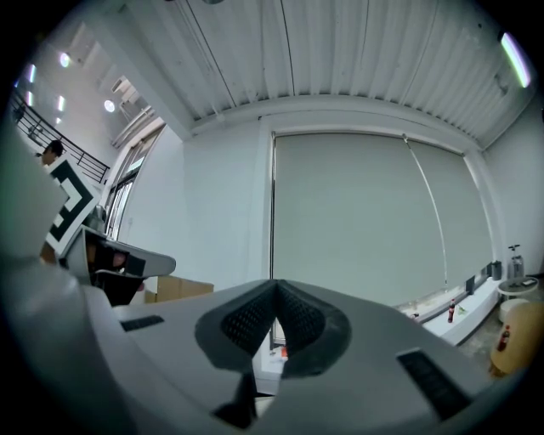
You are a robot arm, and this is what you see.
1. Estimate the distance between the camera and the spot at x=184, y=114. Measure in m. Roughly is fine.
1.21 metres
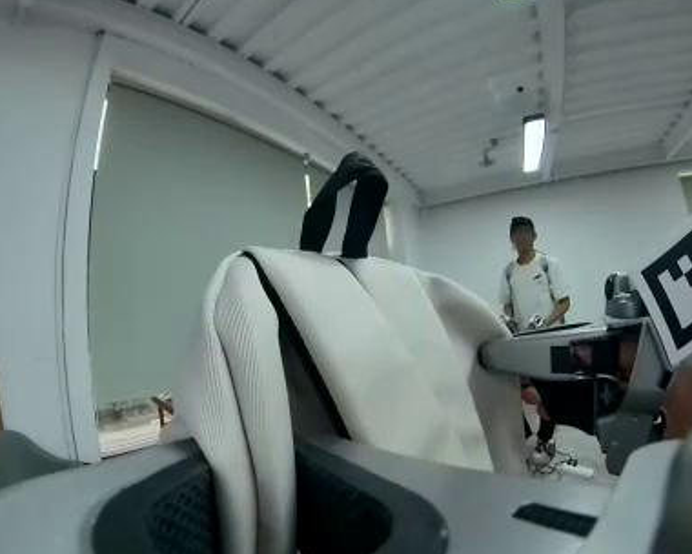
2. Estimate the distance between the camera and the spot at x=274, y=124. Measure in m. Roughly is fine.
1.95 metres
